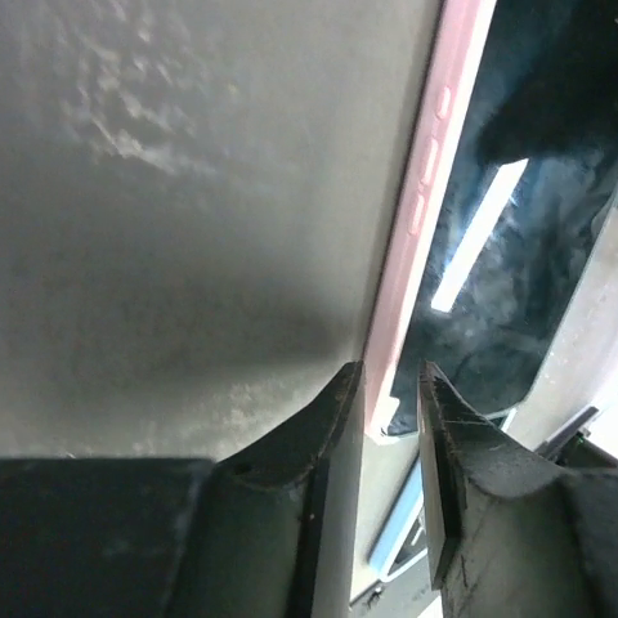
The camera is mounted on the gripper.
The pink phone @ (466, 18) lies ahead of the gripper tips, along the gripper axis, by 4.0 cm.
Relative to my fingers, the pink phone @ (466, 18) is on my right.
